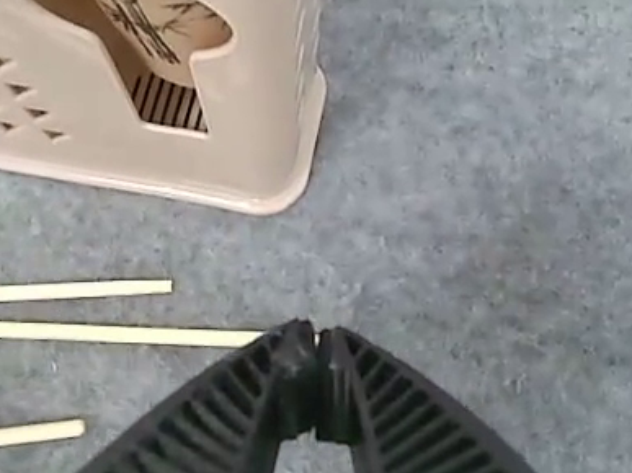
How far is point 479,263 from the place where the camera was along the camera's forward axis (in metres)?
0.28

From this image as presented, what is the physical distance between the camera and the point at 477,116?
0.30 metres

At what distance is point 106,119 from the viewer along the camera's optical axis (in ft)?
0.77

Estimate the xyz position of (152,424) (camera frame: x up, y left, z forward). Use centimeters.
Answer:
(-2.6, 2.2, 10.3)

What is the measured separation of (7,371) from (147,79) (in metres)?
0.12

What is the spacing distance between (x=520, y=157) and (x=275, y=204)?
101 mm

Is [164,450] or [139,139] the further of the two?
[139,139]

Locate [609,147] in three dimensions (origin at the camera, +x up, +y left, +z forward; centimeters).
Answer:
(3.7, -12.1, 29.4)

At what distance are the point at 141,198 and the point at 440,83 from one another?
129 mm

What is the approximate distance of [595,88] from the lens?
0.30m

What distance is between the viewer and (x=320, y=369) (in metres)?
0.12

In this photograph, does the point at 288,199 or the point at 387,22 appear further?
the point at 387,22

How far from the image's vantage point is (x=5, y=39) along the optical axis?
0.20m

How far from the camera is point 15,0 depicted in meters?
0.18

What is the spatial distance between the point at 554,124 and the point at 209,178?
142 millimetres

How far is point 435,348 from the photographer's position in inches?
10.50

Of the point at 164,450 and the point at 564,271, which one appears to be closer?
the point at 164,450

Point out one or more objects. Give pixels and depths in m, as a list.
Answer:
- loose chopstick (53, 331): 0.269 m
